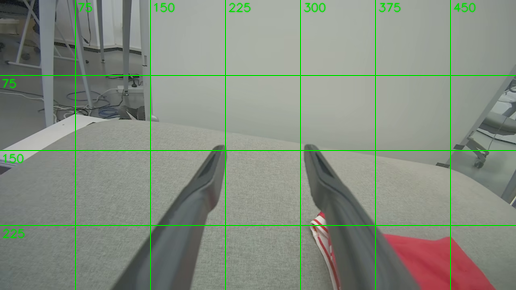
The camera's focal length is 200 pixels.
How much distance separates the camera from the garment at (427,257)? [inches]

~9.4 inches

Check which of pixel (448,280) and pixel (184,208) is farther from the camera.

pixel (448,280)

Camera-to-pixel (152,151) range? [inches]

~14.2 inches

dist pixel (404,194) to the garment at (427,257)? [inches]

~6.6 inches

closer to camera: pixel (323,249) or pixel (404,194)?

pixel (323,249)

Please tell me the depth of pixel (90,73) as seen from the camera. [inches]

~71.1 inches

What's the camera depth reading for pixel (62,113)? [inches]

~43.0 inches

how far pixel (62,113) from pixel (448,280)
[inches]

~64.6 inches

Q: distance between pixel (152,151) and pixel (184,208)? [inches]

~13.2 inches

